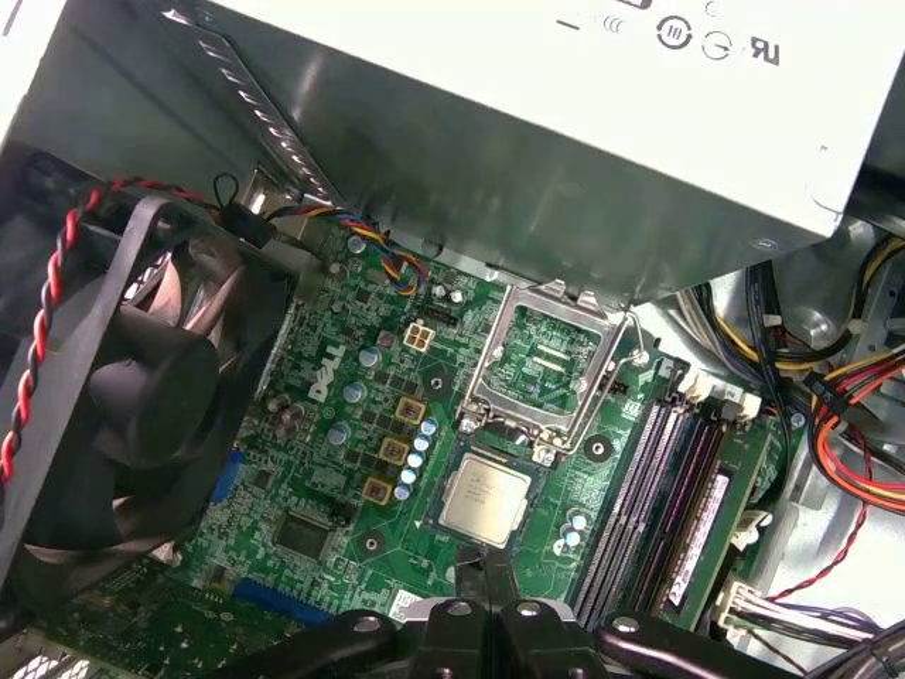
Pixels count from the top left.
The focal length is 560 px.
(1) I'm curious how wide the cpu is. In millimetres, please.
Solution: 33 mm
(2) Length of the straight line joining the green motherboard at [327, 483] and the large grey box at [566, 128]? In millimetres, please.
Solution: 188 mm
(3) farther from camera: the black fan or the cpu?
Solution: the cpu
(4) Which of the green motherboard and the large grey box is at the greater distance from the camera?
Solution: the green motherboard
